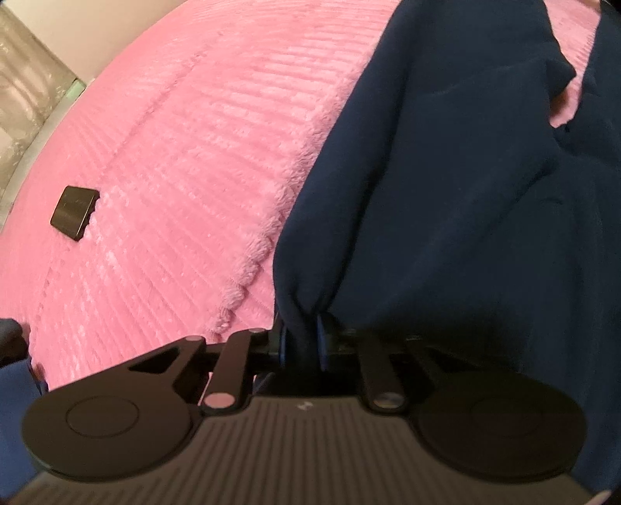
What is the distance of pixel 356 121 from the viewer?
159 mm

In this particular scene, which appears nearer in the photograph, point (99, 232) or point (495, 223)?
point (495, 223)

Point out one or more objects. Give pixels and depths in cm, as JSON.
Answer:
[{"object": "navy trousers", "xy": [446, 202], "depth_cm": 13.7}, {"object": "pink ribbed blanket", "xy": [186, 148], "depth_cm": 25.2}]

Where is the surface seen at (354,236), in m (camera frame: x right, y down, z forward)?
(0.027, -0.005, 0.151)

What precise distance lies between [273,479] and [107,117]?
0.580 meters

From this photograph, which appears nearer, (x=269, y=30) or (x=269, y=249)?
(x=269, y=249)

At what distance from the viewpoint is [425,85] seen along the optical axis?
0.548 feet

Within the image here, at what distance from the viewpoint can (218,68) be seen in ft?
0.980

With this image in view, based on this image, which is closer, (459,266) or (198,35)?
(459,266)

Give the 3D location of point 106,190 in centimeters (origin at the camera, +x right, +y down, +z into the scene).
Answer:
(-24.4, -6.8, 29.1)

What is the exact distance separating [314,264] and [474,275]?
0.081 m

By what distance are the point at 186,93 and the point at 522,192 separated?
36.1cm

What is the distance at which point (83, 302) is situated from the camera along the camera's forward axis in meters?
0.238

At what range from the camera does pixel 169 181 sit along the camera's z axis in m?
0.244

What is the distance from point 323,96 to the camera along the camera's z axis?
214 mm

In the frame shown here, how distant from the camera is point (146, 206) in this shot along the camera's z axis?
0.243m

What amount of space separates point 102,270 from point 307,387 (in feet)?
0.793

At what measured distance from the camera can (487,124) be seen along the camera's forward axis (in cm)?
13.7
